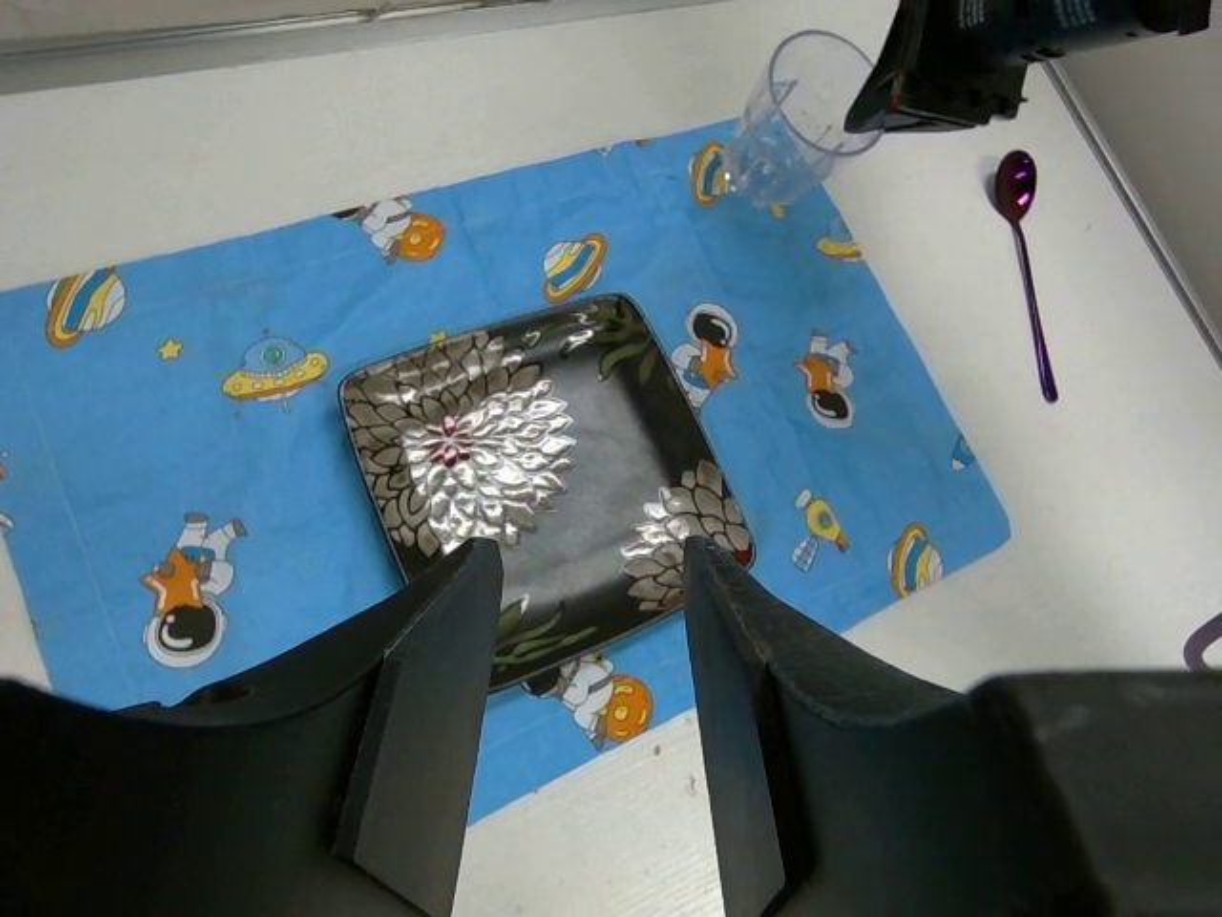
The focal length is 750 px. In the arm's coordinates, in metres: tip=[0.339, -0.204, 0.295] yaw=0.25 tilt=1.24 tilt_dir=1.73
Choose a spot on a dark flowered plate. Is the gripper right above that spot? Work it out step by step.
Dark flowered plate: pixel (541, 434)
Going straight down, the gripper lands at: (484, 665)
Gap right in the picture ≈ 0.026 m
Gap up in the picture ≈ 0.132 m
Picture right, in the arm's axes = (cos(yaw), sin(yaw)) = (cos(0.25), sin(0.25)) = (0.969, 0.247)
Picture up, in the arm's axes = (-sin(yaw), cos(yaw)) = (-0.247, 0.969)
Move = gap right × picture right + gap up × picture up = 0.026 × (0.969, 0.247) + 0.132 × (-0.247, 0.969) = (-0.007, 0.134) m
New position = tip + move = (0.339, -0.204) + (-0.007, 0.134) = (0.332, -0.070) m
Length of the move = √((-0.007)² + 0.134²) = 0.134 m
Lined up (within 0.02 m)? 0.134 ≥ 0.02, so no
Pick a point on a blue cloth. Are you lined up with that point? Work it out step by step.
Blue cloth: pixel (142, 440)
Going straight down, the gripper lands at: (484, 665)
Gap right in the picture ≈ -0.187 m
Gap up in the picture ≈ 0.113 m
Picture right, in the arm's axes = (cos(yaw), sin(yaw)) = (cos(0.25), sin(0.25)) = (0.969, 0.247)
Picture up, in the arm's axes = (-sin(yaw), cos(yaw)) = (-0.247, 0.969)
Move = gap right × picture right + gap up × picture up = -0.187 × (0.969, 0.247) + 0.113 × (-0.247, 0.969) = (-0.209, 0.063) m
New position = tip + move = (0.339, -0.204) + (-0.209, 0.063) = (0.130, -0.141) m
Length of the move = √((-0.209)² + 0.063²) = 0.218 m
Lined up (within 0.02 m)? 0.218 ≥ 0.02, so no
